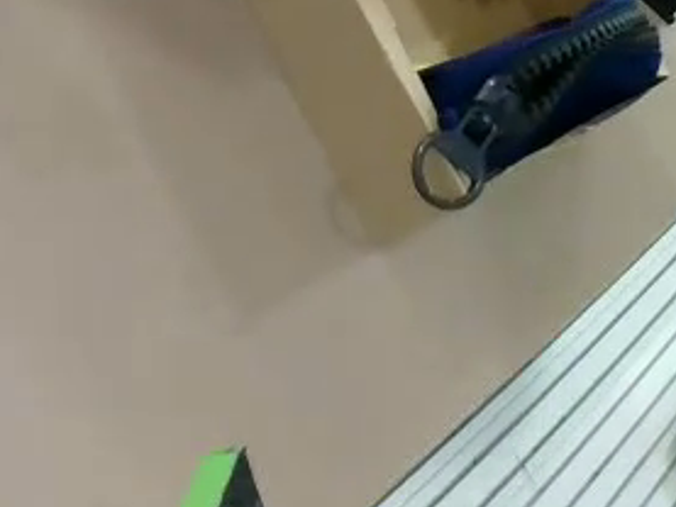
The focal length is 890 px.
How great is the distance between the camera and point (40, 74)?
42.9cm

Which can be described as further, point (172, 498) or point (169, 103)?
point (169, 103)

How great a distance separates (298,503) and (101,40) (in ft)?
0.858

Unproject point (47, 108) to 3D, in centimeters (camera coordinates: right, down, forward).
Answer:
(-14.8, -7.0, 42.7)

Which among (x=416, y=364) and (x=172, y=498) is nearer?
(x=172, y=498)

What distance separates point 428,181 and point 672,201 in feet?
1.072

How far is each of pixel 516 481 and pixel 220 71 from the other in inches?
16.21

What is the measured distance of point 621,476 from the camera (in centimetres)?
76.2

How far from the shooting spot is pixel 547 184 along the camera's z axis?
614 millimetres

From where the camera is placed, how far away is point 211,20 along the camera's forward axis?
0.494m

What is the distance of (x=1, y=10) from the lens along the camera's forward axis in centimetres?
42.4

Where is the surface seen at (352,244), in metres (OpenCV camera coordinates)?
(0.008, -0.005, 0.508)

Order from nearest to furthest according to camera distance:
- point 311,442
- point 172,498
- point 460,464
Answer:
point 172,498, point 311,442, point 460,464

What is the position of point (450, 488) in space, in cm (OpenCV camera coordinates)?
(8.2, 18.1, 65.9)

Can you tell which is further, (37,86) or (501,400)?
(501,400)

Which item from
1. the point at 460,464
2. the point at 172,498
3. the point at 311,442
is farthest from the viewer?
the point at 460,464

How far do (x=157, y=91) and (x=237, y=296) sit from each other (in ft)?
0.385

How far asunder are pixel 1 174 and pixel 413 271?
245mm

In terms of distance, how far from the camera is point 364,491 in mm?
466

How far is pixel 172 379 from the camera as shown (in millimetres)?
427

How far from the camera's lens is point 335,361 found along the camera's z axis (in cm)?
48.1

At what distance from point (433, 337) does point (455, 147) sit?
0.421 ft

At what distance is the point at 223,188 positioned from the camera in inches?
18.59
